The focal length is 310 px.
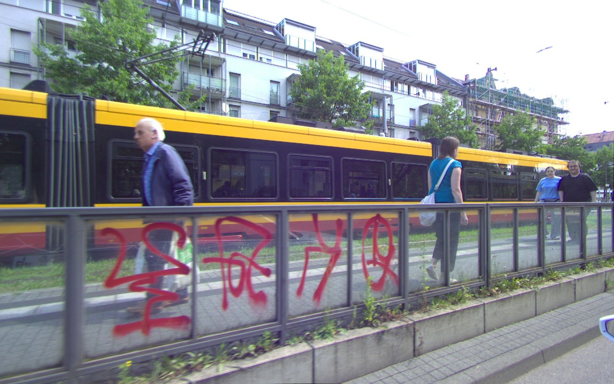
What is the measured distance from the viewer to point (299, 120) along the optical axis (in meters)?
9.38

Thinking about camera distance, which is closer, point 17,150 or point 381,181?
point 17,150

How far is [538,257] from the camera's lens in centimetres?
396

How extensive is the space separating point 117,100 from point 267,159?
5.10 metres

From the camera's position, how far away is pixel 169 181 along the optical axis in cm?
276

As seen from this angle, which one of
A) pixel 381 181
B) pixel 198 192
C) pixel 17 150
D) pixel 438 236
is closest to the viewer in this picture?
pixel 198 192

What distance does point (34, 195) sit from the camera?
6.06m

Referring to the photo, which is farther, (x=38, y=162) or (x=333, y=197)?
(x=333, y=197)

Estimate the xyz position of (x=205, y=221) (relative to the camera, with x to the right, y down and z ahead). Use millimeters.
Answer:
(-646, 160, 1953)

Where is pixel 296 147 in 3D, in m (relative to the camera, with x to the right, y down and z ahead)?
(-0.35, -1.26, 8.87)

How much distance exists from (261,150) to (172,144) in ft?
17.7

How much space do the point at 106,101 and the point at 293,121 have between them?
4.63 meters

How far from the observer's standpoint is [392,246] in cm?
829

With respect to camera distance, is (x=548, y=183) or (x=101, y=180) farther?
(x=548, y=183)

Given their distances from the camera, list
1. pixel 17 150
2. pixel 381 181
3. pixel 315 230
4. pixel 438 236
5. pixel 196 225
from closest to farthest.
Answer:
pixel 196 225, pixel 315 230, pixel 438 236, pixel 17 150, pixel 381 181

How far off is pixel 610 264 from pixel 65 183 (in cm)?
983

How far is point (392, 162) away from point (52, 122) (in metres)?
9.08

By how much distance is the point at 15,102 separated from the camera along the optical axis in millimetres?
5889

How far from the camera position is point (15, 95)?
5890 millimetres

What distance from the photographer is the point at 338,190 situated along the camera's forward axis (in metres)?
9.43

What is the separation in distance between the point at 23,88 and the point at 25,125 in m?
0.68

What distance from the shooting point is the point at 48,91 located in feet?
21.0

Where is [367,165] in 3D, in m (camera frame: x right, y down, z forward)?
(2.46, -1.17, 13.18)
